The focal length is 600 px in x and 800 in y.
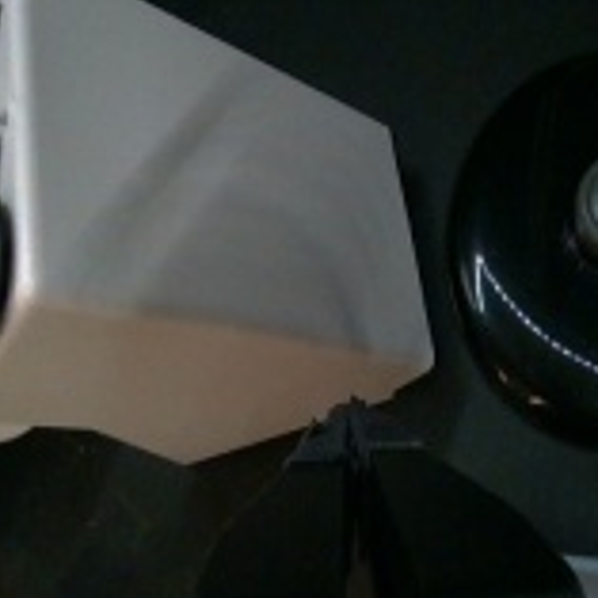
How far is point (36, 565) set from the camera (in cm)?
25.3

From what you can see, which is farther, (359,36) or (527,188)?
(359,36)

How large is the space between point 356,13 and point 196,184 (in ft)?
0.507

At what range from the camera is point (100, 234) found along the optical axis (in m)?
0.135

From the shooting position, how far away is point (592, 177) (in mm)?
199

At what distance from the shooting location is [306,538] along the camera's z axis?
0.279ft

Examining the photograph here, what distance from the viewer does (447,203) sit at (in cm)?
24.1

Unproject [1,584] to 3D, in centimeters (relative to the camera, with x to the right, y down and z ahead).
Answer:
(-12.8, 9.3, 25.6)

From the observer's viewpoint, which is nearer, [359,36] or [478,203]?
[478,203]

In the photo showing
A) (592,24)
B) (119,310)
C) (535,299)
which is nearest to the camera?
(119,310)

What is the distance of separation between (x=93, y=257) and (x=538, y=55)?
0.196 m

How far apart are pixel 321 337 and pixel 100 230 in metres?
0.066

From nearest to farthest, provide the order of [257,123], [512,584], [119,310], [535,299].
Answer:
[512,584]
[119,310]
[257,123]
[535,299]

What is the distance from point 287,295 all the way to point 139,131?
50 mm

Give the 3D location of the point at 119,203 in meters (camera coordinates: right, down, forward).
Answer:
(-0.041, -0.016, 0.140)

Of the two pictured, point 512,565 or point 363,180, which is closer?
point 512,565

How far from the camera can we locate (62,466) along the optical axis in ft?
0.859

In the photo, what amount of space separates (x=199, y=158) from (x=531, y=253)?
4.78 inches

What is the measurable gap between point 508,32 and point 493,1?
0.045 ft

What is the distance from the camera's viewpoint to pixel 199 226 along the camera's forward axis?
0.154 meters

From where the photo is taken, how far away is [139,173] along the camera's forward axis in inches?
5.77

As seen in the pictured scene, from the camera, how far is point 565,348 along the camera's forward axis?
7.91 inches

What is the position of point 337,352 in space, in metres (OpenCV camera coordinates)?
(0.011, 0.012, 0.178)
